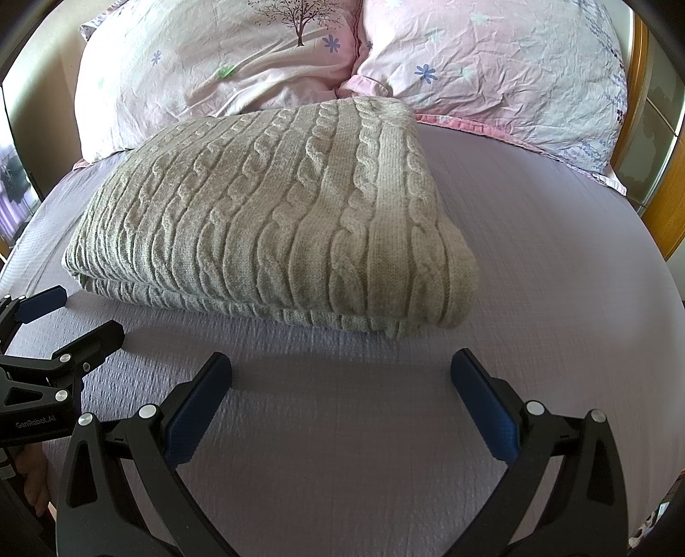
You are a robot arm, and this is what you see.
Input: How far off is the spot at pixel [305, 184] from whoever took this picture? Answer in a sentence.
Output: From the viewpoint of this photo, the spot at pixel [305, 184] is 108 mm away.
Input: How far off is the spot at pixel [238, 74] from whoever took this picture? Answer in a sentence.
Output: From the viewpoint of this photo, the spot at pixel [238, 74] is 228 mm away.
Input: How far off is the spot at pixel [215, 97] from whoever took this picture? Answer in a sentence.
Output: From the viewpoint of this photo, the spot at pixel [215, 97] is 247 mm away.
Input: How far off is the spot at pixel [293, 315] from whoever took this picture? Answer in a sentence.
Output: From the viewpoint of this photo, the spot at pixel [293, 315] is 116 mm away.
